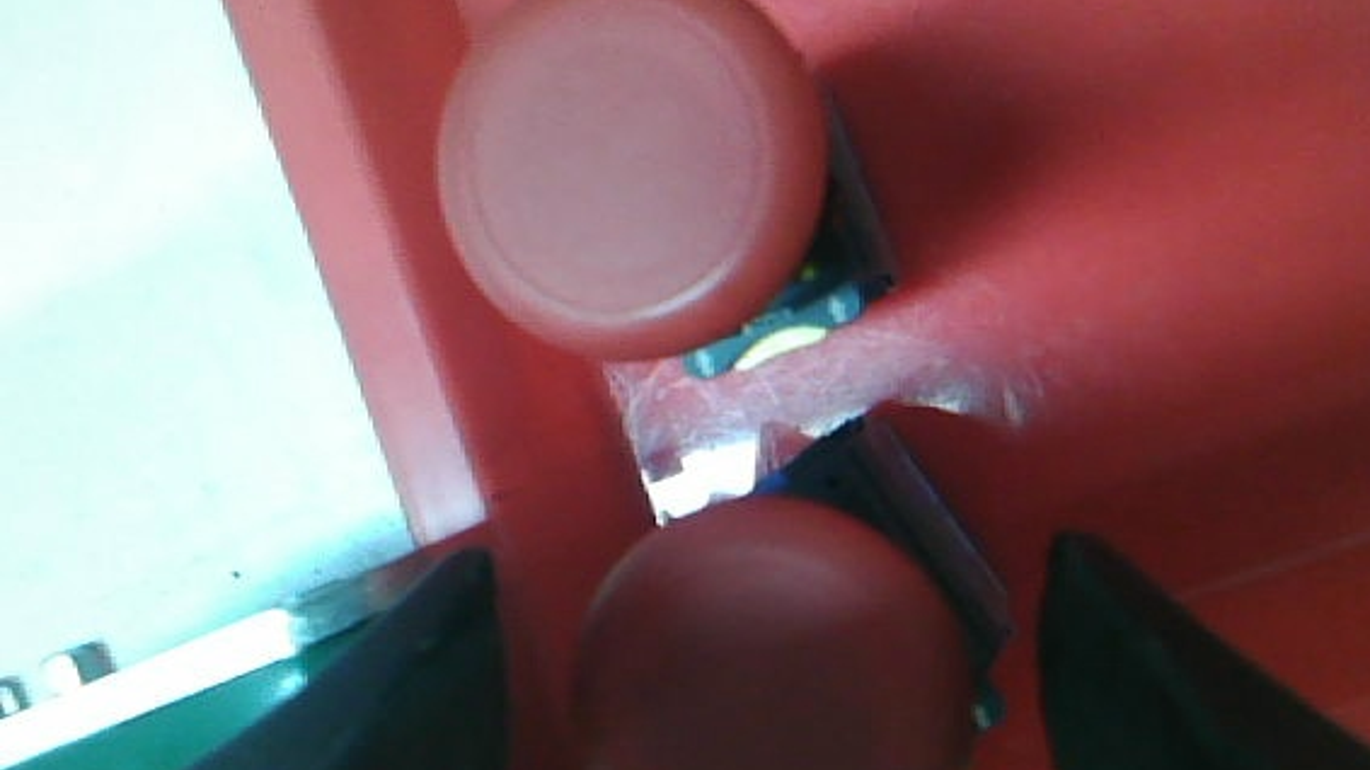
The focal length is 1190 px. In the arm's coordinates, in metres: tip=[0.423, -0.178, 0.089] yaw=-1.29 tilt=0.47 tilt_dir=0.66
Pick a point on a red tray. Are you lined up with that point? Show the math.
Red tray: pixel (1179, 37)
Going straight down, the gripper lands at: (798, 638)
Offset right in the picture ≈ 0.047 m
Offset up in the picture ≈ 0.074 m
Picture right, in the arm's axes = (cos(yaw), sin(yaw)) = (cos(-1.29), sin(-1.29)) = (0.277, -0.961)
Picture up, in the arm's axes = (-sin(yaw), cos(yaw)) = (0.961, 0.277)
Move = offset right * picture right + offset up * picture up = 0.047 * (0.277, -0.961) + 0.074 * (0.961, 0.277) = (0.084, -0.025) m
Target = tip + move = (0.423, -0.178) + (0.084, -0.025) = (0.507, -0.203) m
Length of the move = sqrt(0.084^2 + (-0.025)^2) = 0.088 m
Lined up (within 0.02 m)? 0.088 >= 0.02, so no
